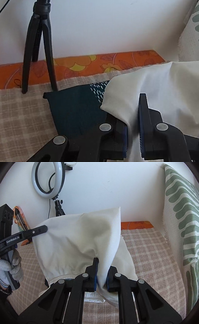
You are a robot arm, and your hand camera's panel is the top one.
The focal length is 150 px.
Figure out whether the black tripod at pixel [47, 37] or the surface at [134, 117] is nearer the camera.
It looks like the surface at [134, 117] is nearer.
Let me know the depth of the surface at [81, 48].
The camera is 16.7 inches from the surface at [81, 48].
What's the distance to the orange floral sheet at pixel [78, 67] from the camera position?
The camera is 16.1 inches from the orange floral sheet at pixel [78, 67].
